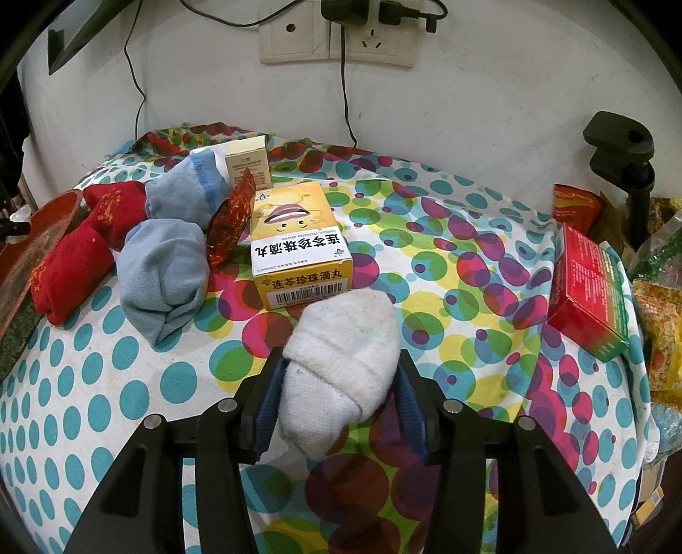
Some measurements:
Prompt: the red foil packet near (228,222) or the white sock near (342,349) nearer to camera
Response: It looks like the white sock is nearer.

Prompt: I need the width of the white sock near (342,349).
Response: Roughly 4.0 cm.

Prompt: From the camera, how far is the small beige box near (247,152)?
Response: Estimated at 14.8 cm.

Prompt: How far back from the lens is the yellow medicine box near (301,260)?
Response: Its depth is about 12.7 cm.

